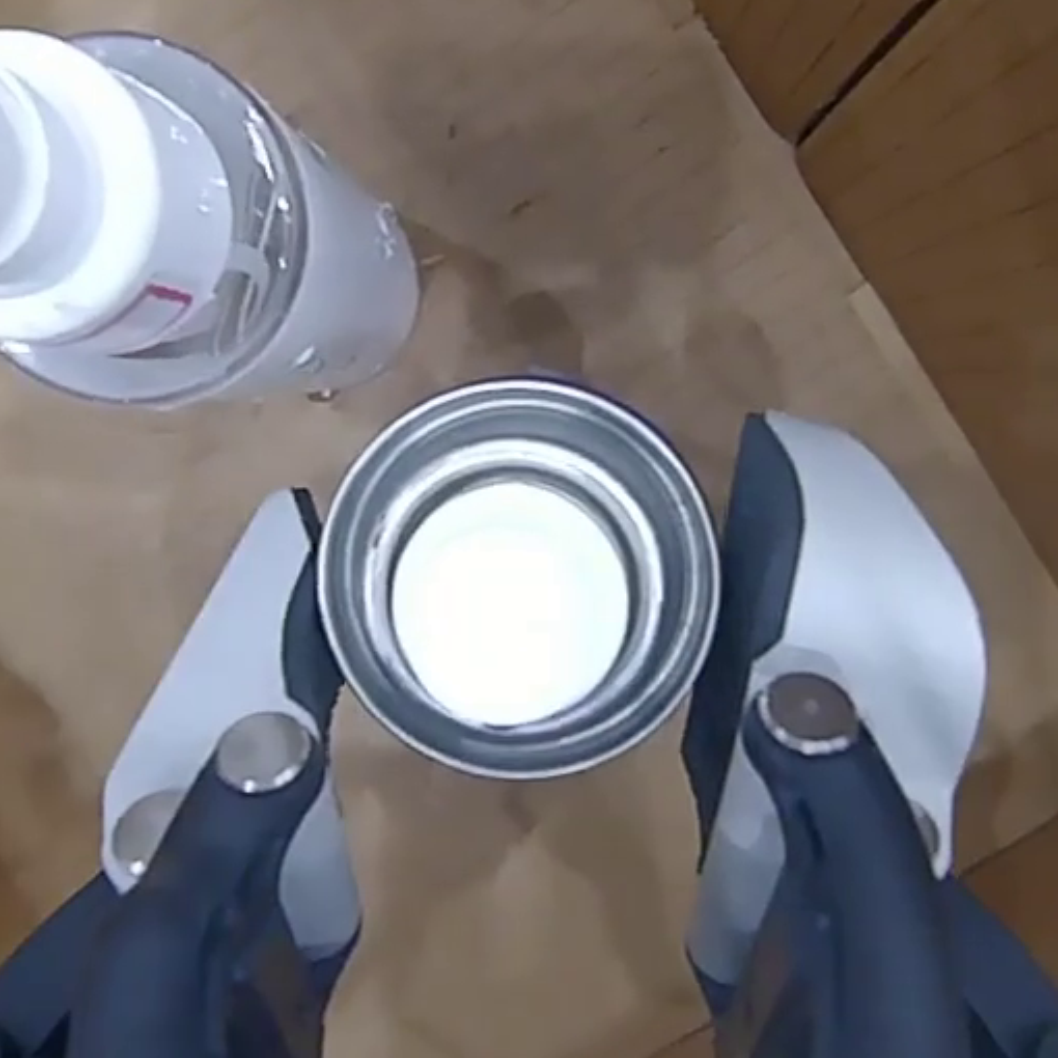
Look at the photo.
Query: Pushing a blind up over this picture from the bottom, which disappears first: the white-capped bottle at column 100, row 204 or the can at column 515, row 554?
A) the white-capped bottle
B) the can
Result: B) the can
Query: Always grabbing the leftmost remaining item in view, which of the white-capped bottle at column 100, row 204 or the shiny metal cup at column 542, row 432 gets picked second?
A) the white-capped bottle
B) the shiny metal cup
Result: B) the shiny metal cup
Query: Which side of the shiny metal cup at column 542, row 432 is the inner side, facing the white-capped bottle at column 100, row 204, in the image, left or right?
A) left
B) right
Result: A) left
